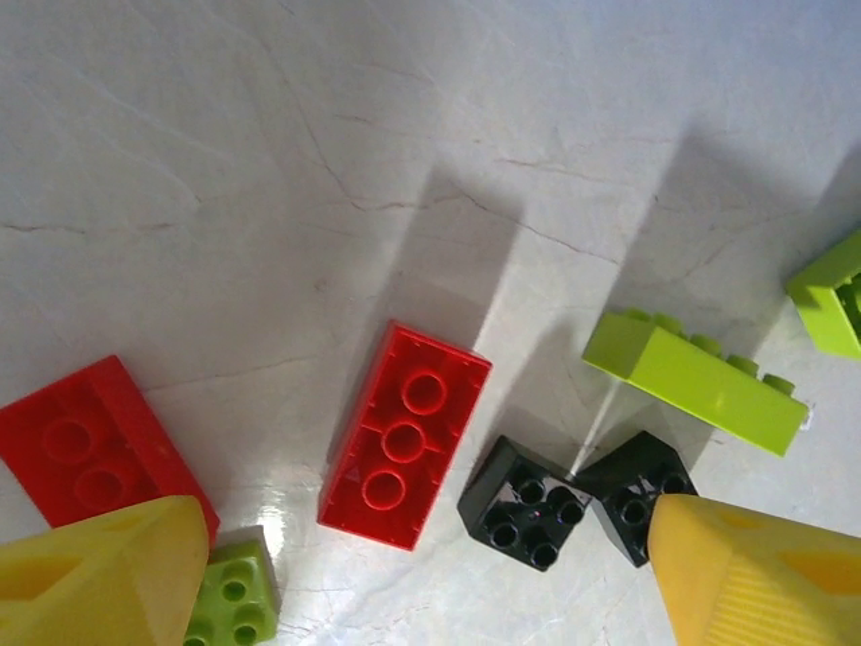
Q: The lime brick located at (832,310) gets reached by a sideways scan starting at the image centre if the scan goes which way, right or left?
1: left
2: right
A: 2
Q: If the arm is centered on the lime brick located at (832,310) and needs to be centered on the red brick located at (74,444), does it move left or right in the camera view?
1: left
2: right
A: 1
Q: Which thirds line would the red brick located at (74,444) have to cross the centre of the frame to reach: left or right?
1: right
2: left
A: 1
